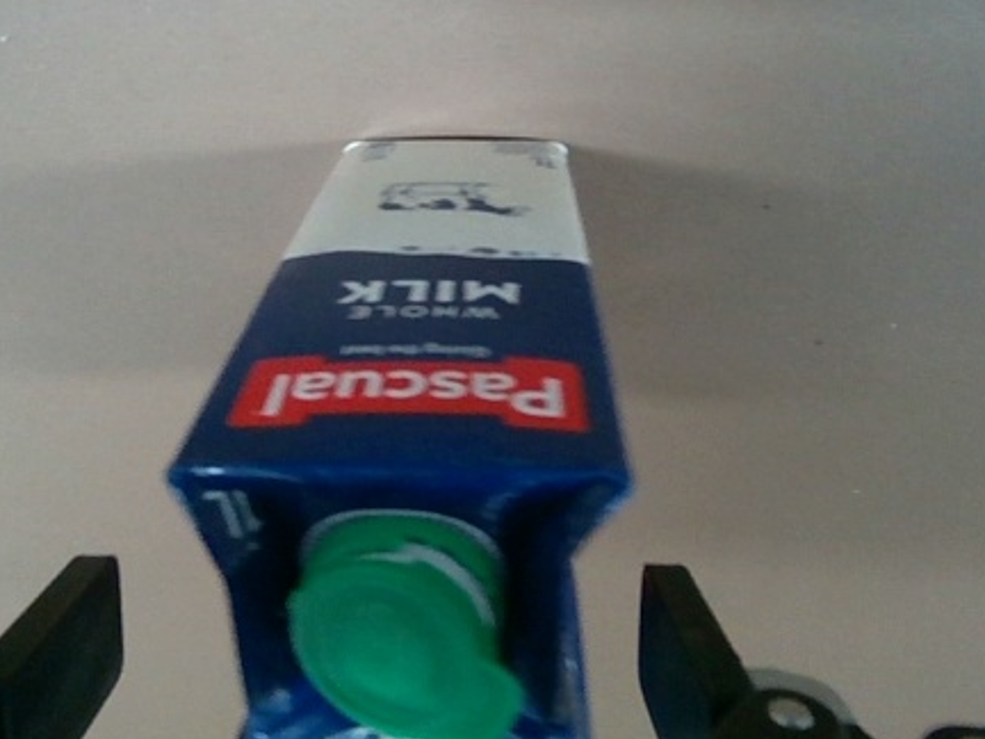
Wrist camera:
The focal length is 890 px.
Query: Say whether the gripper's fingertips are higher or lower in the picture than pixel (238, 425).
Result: Lower
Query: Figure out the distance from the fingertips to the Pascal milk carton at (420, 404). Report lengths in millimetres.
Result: Approx. 50 mm
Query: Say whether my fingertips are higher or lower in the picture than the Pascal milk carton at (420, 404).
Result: Lower
